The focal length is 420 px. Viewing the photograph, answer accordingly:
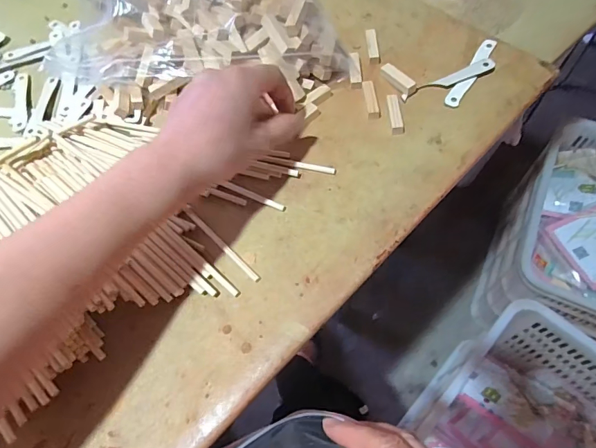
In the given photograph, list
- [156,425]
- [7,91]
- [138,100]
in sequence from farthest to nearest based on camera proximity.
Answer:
[7,91]
[138,100]
[156,425]

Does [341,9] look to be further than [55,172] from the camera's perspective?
Yes

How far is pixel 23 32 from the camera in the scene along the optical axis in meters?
0.542

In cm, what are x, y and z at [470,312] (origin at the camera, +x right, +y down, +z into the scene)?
(42.9, 22.1, 103.5)

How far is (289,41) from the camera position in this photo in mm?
374

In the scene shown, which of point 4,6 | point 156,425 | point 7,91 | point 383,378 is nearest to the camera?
point 156,425

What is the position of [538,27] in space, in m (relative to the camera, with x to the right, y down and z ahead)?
(0.253, -0.207, 0.436)

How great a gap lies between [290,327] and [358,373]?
2.419ft

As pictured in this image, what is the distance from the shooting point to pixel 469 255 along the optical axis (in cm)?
105.3

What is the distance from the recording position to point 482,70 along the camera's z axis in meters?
0.390

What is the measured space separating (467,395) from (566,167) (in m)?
0.520

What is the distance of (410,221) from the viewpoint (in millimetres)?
336

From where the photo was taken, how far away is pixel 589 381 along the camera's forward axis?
0.738 m

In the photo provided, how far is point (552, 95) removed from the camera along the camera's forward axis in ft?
4.062

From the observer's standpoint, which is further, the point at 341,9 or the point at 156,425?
the point at 341,9

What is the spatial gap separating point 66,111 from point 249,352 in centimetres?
30.8

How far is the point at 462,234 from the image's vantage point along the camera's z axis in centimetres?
105.7

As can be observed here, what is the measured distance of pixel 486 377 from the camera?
2.934ft

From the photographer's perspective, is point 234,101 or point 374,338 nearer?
point 234,101

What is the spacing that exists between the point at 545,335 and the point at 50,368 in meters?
0.776

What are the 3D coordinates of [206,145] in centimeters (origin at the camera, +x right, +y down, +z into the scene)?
(-6.1, -5.3, 27.8)

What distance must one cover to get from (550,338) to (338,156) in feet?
2.027

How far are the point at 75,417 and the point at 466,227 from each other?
3.173 ft
